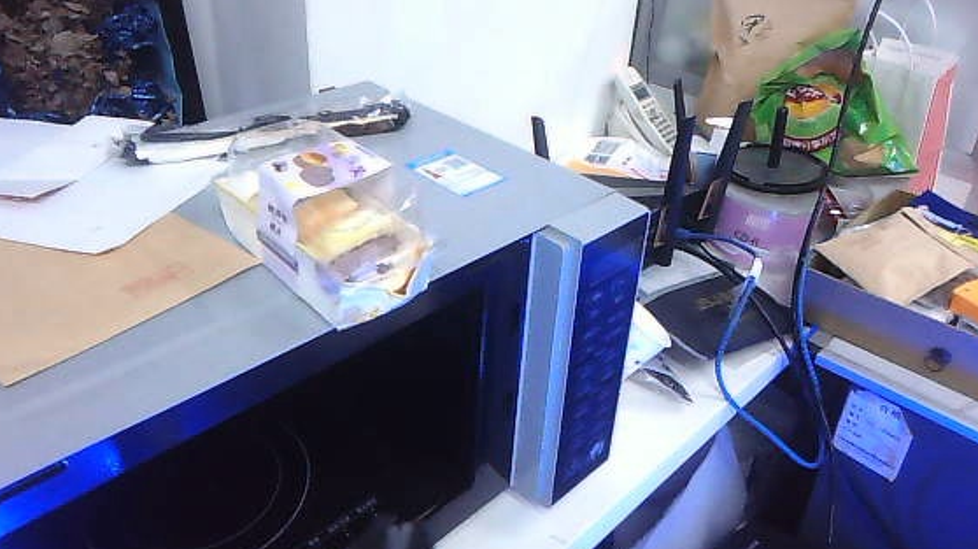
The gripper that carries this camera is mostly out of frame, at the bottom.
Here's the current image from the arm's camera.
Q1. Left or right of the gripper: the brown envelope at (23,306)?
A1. left

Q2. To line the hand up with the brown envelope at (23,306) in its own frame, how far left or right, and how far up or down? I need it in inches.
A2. left: 8.8, down: 6.3

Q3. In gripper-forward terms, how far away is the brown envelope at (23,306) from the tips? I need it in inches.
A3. 10.6

